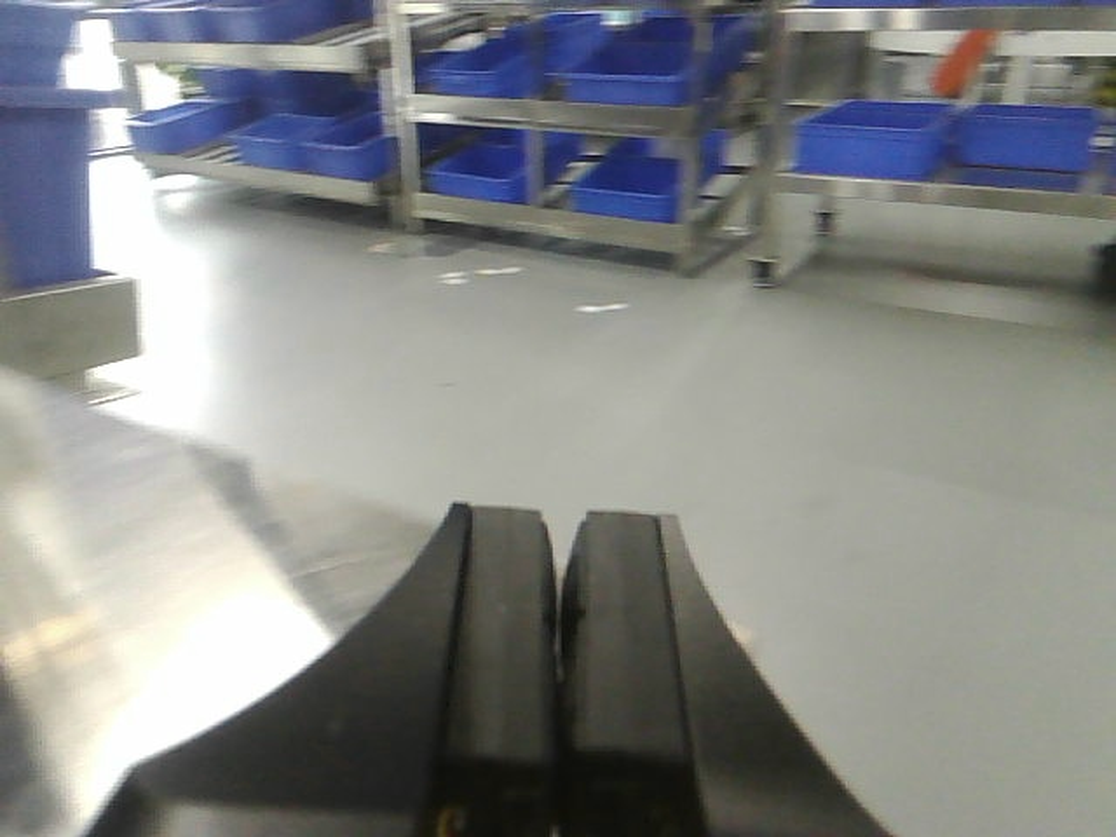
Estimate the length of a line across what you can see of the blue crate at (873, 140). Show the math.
Real size ~ 42.7 cm
Edges: (797, 140), (945, 140)
Size in pixels = 945 - 797 = 148 px
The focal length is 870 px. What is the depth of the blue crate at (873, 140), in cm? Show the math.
Distance from the camera = focal length * real size / size in pixels = 870 * 42.7 / 148 = 251.0 cm
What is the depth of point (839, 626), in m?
1.399
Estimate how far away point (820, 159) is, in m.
2.646
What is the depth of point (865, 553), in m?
1.564
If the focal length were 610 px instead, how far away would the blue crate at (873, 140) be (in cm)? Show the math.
Distance from the camera = focal length * real size / size in pixels = 610 * 42.7 / 148 = 176.0 cm
